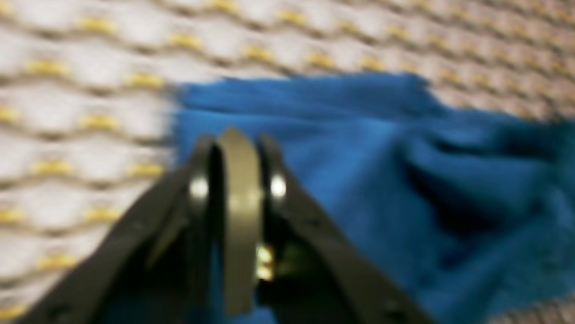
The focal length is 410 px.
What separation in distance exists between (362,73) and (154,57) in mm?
118

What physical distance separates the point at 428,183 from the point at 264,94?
0.429 ft

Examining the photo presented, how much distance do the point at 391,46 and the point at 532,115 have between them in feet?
0.565

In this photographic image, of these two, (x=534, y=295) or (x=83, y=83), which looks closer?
(x=83, y=83)

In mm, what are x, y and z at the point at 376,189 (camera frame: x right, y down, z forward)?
(48, 16, 237)

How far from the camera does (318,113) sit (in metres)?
0.217

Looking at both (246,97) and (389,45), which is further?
(389,45)

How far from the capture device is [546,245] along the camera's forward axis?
33.6 cm

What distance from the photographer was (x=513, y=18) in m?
0.331

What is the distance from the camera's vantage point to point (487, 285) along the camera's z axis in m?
0.291

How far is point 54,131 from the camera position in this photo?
0.153 m

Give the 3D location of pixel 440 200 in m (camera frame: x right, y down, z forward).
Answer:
(0.098, 0.026, 0.284)

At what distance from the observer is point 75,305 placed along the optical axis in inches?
2.33

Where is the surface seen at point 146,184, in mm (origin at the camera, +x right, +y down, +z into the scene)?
(-64, 10, 177)

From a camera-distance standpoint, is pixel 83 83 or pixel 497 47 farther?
pixel 497 47

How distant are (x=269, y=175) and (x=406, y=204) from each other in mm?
185

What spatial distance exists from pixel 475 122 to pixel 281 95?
0.157 m

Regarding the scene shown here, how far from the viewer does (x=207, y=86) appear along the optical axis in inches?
7.21

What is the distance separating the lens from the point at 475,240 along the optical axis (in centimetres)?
30.0

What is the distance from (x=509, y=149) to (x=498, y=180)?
1.90 inches

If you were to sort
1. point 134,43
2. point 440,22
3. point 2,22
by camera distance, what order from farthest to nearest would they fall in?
1. point 440,22
2. point 134,43
3. point 2,22

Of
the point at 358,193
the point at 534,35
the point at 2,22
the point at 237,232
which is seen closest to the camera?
the point at 237,232

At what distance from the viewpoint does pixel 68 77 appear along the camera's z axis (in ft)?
0.506
